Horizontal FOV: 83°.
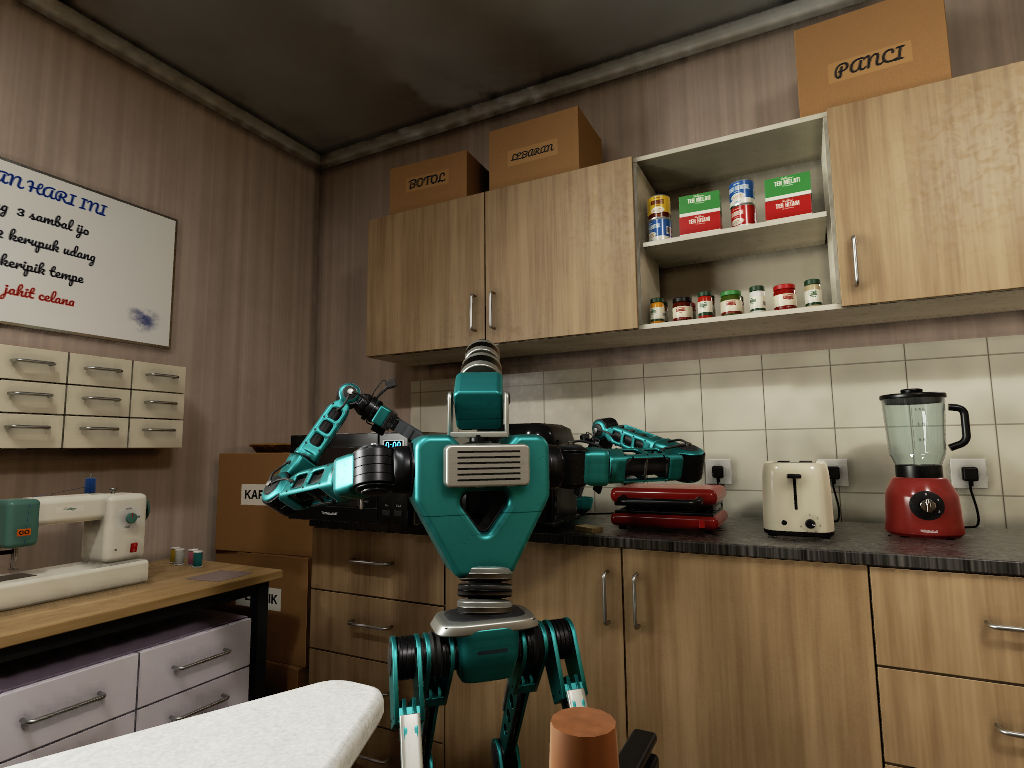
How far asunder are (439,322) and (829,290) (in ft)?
4.396

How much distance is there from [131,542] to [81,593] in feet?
0.604

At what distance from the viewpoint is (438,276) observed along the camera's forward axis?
2.209 m

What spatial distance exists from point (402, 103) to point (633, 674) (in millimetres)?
2366

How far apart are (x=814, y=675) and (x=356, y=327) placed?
226.1 centimetres

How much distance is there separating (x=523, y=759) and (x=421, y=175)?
2047 mm

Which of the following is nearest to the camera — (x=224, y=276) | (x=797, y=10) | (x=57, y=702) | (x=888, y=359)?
(x=57, y=702)

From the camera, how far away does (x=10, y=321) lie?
1776mm

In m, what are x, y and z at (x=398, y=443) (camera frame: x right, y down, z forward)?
(-0.339, 0.178, 1.722)

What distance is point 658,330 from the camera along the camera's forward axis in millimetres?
1865

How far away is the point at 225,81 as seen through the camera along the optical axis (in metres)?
2.357

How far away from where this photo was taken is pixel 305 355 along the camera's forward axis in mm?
2838

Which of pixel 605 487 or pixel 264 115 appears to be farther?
pixel 264 115

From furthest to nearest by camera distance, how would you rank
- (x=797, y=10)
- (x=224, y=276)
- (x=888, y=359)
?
(x=224, y=276) → (x=797, y=10) → (x=888, y=359)

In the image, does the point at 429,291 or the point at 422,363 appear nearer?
the point at 429,291

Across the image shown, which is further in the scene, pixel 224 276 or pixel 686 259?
pixel 224 276

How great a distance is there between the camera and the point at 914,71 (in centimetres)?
155.9

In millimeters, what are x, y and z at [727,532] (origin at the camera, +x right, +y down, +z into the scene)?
(592, 408, 1584)

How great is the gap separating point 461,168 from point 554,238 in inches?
21.05

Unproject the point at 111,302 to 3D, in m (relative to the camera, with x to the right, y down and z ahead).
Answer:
(-1.417, -0.288, 2.039)

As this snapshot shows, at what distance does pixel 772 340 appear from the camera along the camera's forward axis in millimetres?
1930

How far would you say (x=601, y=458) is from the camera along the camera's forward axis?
4.372 ft

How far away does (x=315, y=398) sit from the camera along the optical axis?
2861mm
